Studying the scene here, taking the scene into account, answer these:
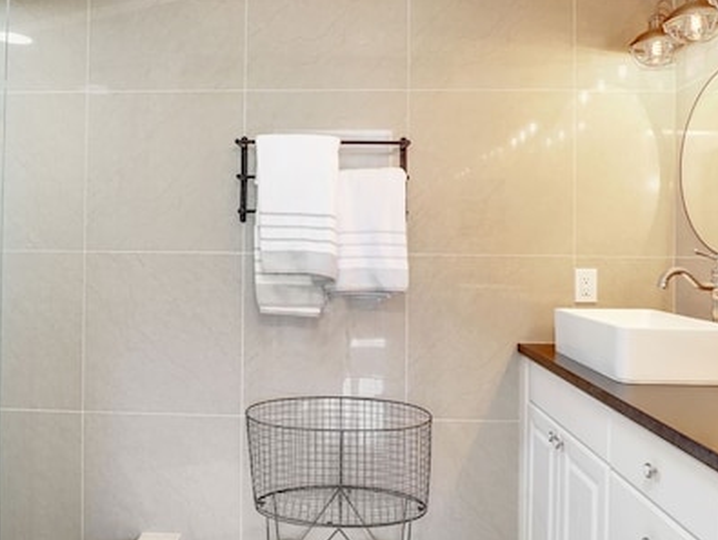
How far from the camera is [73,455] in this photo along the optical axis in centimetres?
214

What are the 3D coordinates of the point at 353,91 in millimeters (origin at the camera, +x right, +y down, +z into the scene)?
(-20, -617, 2092)

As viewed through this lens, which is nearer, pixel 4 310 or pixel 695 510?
pixel 695 510

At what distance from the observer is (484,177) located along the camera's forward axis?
2.10 m

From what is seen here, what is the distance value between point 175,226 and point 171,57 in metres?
0.59

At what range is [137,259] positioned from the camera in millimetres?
2132

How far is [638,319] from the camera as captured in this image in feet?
6.39

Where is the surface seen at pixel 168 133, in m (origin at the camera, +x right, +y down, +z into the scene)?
(-0.67, -0.48, 2.11)

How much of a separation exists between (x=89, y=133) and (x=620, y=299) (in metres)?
1.94

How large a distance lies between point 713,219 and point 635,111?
482 millimetres

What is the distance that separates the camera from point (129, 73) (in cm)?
211

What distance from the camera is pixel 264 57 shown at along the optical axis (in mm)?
2097

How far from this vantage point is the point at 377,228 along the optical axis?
77.3 inches

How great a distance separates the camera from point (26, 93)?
2.12 meters

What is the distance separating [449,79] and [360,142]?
15.2 inches

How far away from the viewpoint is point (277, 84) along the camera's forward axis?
210 cm

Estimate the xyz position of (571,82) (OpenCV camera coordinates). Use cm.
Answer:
(73, -64, 209)

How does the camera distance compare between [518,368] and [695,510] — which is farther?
[518,368]

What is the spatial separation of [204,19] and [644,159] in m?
1.60

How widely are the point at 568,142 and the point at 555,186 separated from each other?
16 cm
